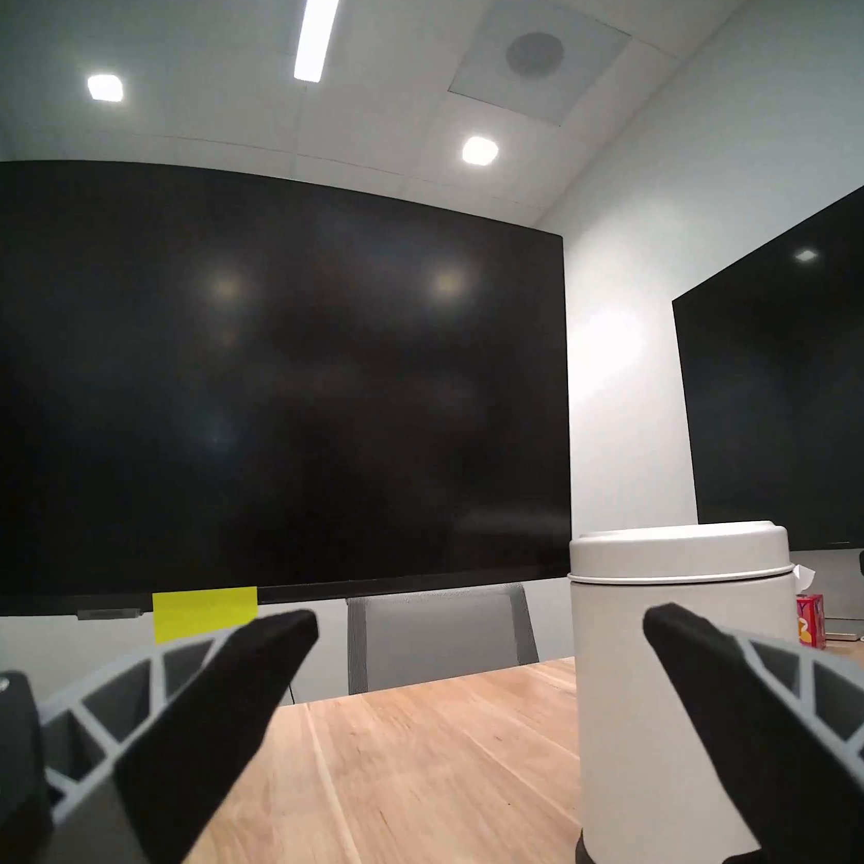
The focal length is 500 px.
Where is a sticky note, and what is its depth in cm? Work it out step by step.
Pixel: (181, 614)
Opposite edges: (153, 618), (256, 612)
Span in pixels = sqrt((256 - 153)^2 + (618 - 612)^2) = 103 px
Real span: about 7.7 cm
Depth = focal length * real span / span in pixels = 500 * 7.7 / 103 = 37.4 cm
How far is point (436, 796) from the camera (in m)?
0.508
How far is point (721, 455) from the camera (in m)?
1.632
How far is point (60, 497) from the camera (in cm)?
32.5
